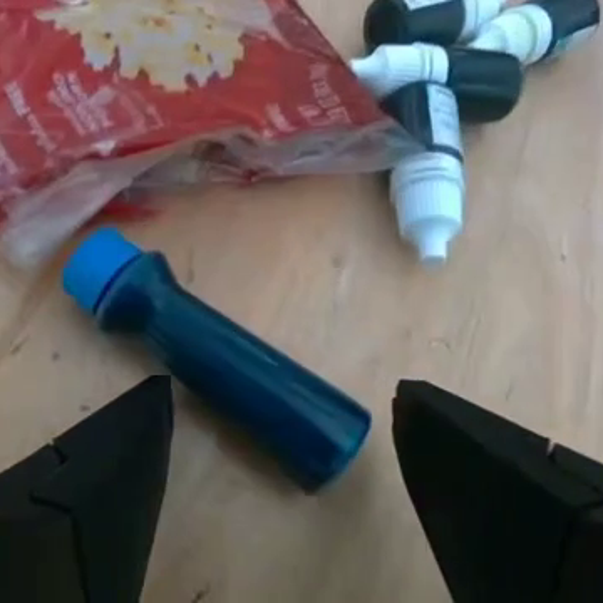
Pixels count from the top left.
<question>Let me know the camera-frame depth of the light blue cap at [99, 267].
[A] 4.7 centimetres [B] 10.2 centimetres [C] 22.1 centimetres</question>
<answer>B</answer>
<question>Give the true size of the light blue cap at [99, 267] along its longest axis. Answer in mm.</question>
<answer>15 millimetres</answer>
